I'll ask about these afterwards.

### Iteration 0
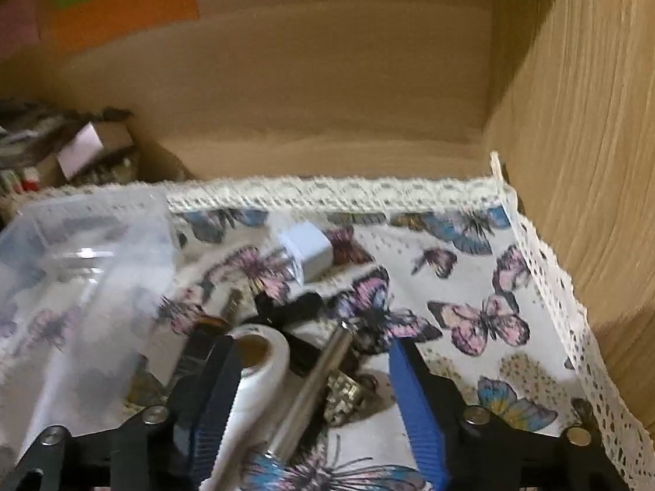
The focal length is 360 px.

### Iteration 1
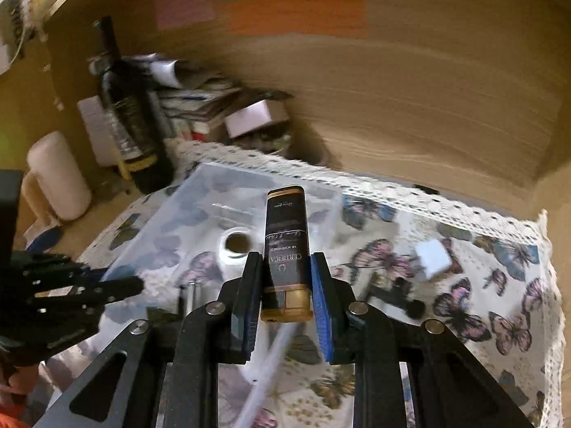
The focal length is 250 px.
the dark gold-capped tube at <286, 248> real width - 1 inch
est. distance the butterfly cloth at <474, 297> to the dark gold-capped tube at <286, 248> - 9 inches
